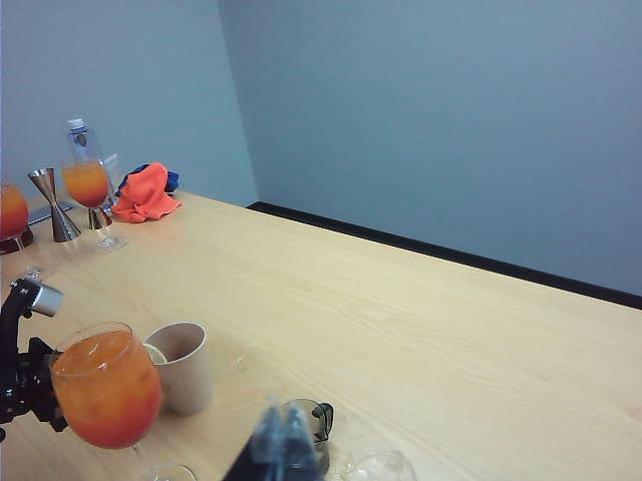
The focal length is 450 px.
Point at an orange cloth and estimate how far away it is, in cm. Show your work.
Location: (143, 199)
Edges: (112, 212), (164, 186)
Apparent span = sqrt((164 - 112)**2 + (212 - 186)**2) = 58 px
Real span ~ 14.2 cm
Distance from the camera = focal length * real span / apparent span = 450 * 14.2 / 58 = 110.2 cm
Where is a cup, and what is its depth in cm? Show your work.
Location: (186, 371)
Edges: (170, 323), (201, 409)
Apparent span = sqrt((201 - 170)**2 + (409 - 323)**2) = 91 px
Real span ~ 11.0 cm
Distance from the camera = focal length * real span / apparent span = 450 * 11.0 / 91 = 54.4 cm
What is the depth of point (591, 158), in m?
1.491
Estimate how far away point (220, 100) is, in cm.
240.3
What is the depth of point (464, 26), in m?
1.537
